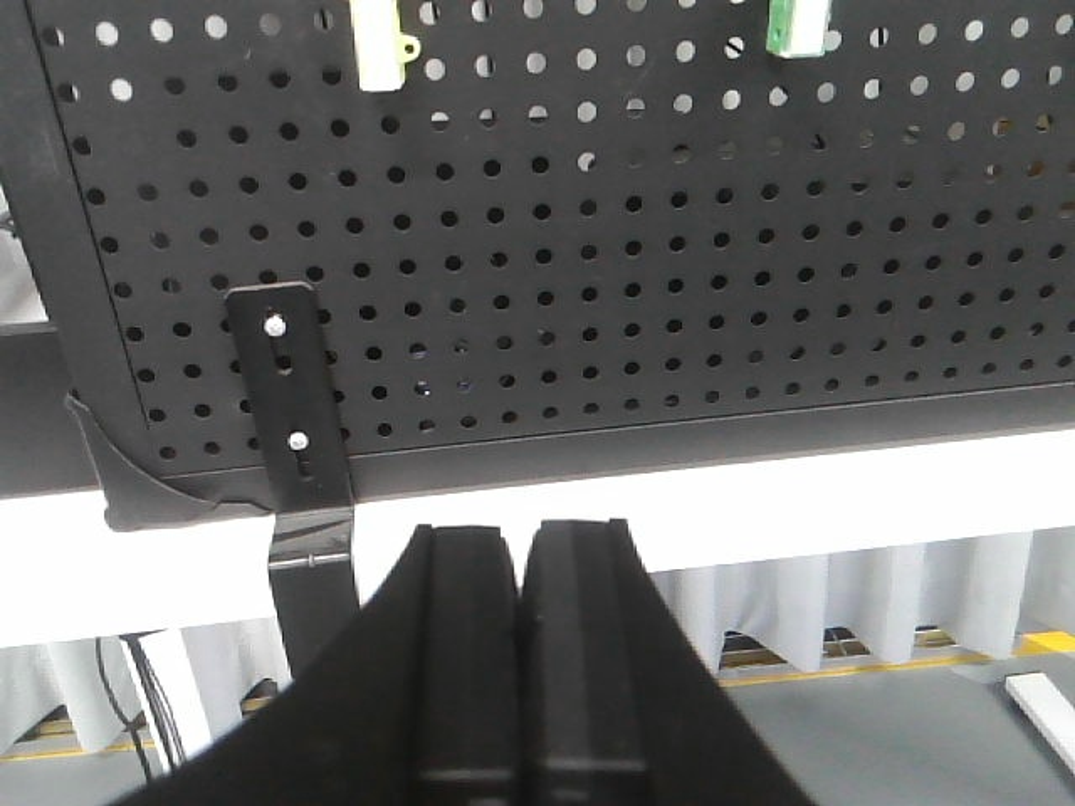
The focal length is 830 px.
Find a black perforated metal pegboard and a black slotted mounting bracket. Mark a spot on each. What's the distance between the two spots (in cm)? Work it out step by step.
Black perforated metal pegboard: pixel (613, 217), depth ≈ 28.9 cm
Black slotted mounting bracket: pixel (281, 361), depth ≈ 30.1 cm
Offset across the image ≈ 12.9 cm
Depth offset = 30.1 − 28.9 = 1.2 cm
Distance = √(offset across the image² + depth offset²) = √(12.9² + 1.2²) = 13.0 cm
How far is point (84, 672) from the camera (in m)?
1.202
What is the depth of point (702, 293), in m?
0.304
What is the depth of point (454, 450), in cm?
32.4
